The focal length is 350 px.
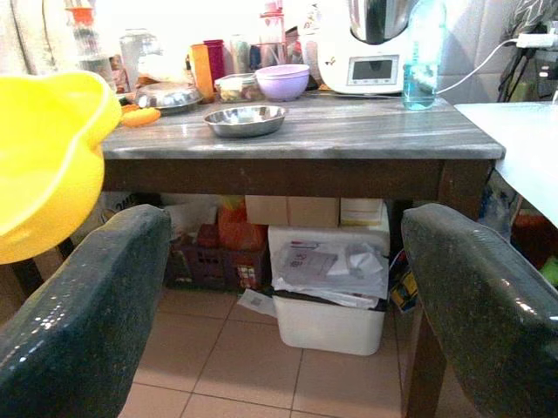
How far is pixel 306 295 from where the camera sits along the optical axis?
96.2cm

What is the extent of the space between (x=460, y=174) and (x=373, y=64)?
0.460 meters

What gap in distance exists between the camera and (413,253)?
0.095 m

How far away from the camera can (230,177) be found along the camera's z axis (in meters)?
0.614

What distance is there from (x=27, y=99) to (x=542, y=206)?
47.7 cm

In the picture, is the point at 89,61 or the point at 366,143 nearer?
the point at 366,143

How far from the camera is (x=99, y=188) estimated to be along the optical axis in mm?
208

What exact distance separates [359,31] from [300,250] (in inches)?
24.88

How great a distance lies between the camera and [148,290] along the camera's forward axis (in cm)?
8.3

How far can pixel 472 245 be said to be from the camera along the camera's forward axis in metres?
0.071

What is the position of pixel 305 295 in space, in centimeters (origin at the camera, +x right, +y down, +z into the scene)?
(7.4, 24.7, 96.3)

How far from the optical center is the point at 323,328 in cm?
102.2

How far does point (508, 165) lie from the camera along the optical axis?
1.556ft

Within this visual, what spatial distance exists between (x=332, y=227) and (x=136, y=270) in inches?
42.34

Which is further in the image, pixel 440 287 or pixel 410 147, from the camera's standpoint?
pixel 410 147

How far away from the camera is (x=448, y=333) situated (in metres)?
0.079

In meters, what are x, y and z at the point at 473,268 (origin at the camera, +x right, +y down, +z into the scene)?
(0.038, 0.012, 0.068)

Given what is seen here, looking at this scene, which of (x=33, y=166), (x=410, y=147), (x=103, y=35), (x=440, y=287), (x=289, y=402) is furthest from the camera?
(x=103, y=35)

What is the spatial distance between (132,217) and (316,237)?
1056 millimetres

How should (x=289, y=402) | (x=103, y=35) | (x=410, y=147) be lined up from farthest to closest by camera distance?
(x=103, y=35)
(x=289, y=402)
(x=410, y=147)

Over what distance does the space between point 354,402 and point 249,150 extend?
0.751 meters

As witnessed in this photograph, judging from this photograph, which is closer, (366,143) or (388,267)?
(366,143)

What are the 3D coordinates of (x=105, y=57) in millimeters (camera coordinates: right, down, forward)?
(-520, -447, 1067)
